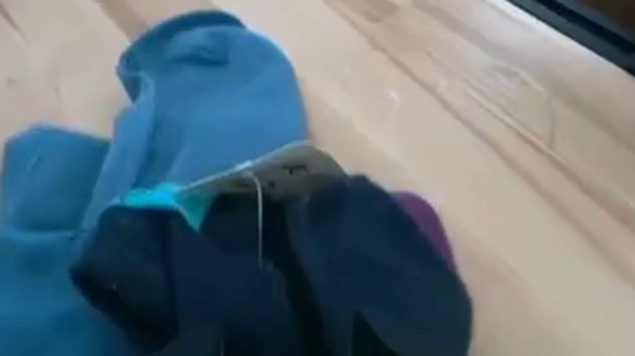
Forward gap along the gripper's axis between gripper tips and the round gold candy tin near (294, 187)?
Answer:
There isn't a round gold candy tin in this view.
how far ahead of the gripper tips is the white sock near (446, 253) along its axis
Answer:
This photo doesn't show any white sock.
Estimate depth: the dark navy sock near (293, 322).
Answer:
11.9cm.
